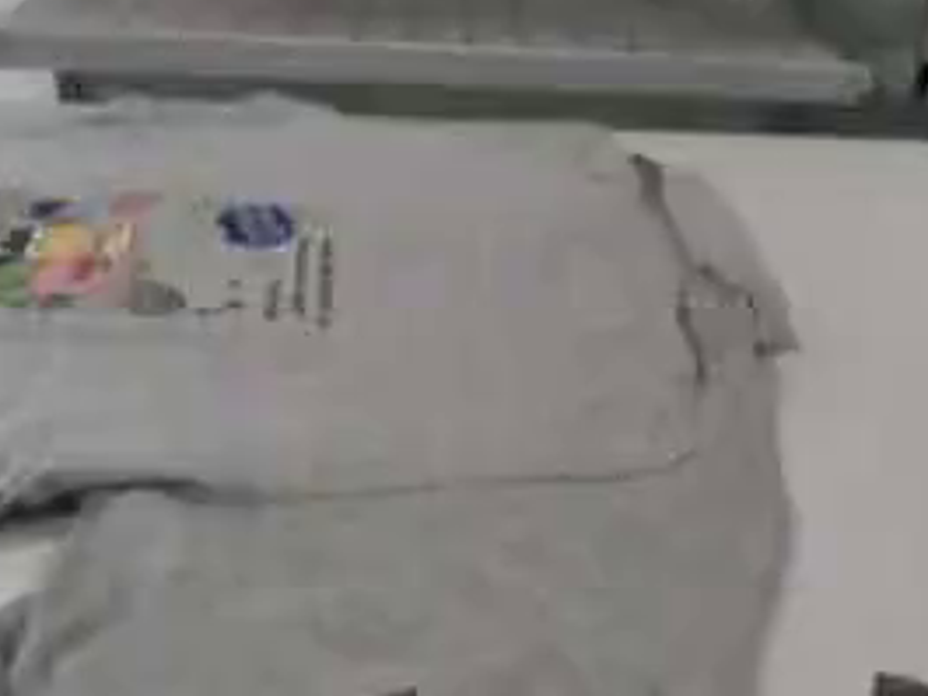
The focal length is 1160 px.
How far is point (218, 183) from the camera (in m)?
0.556
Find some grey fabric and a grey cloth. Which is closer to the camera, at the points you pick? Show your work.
Grey fabric: pixel (562, 606), depth ≈ 29.0 cm
Grey cloth: pixel (397, 334), depth ≈ 42.5 cm
Depths: 29.0 < 42.5
Closer to the camera: grey fabric
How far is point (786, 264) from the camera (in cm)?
52.0
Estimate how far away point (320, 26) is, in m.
1.195
